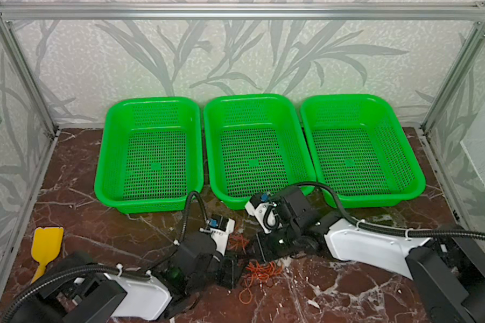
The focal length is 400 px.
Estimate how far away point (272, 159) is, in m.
1.147
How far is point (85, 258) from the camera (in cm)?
52.0
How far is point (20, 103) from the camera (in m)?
1.118
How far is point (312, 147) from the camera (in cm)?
105.8
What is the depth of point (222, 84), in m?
1.168
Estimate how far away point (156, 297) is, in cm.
63.5
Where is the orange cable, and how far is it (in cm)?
(278, 282), 92.0 cm
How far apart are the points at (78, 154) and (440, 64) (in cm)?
107.5
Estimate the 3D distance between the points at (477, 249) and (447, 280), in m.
0.068
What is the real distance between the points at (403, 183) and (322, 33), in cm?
45.3
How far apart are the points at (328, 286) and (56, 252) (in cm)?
65.0
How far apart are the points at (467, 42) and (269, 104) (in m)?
0.544
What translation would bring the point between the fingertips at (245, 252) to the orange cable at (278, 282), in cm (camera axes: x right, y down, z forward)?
7.5, 7.1, 0.3
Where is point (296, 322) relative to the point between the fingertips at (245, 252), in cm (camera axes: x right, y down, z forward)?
10.8, 14.1, -5.5
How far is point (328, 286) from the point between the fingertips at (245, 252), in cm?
20.6
